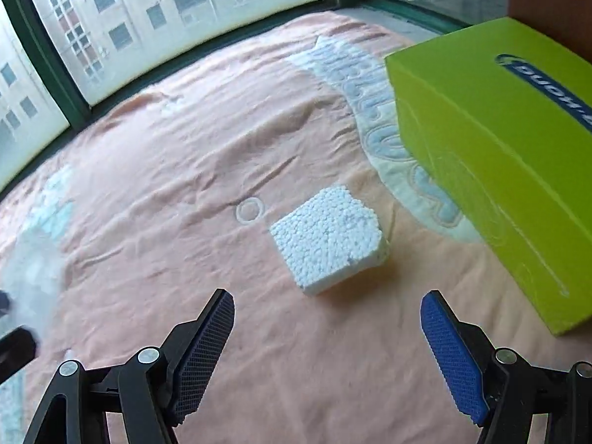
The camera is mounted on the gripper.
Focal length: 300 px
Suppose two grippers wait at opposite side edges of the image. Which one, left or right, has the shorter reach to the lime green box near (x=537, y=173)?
right
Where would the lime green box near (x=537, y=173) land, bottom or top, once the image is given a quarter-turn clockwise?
bottom
